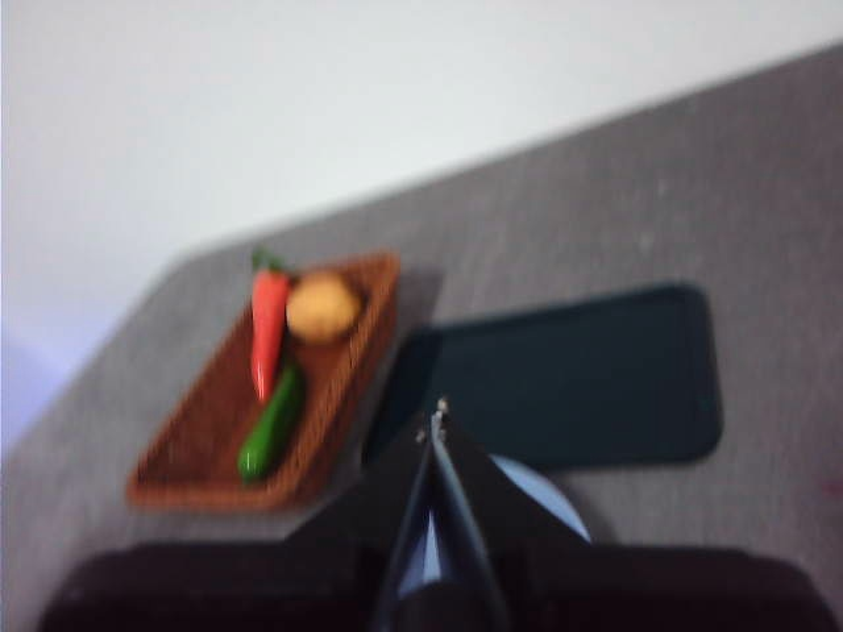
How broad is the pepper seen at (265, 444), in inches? 1.2
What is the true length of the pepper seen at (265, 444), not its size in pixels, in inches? 4.5
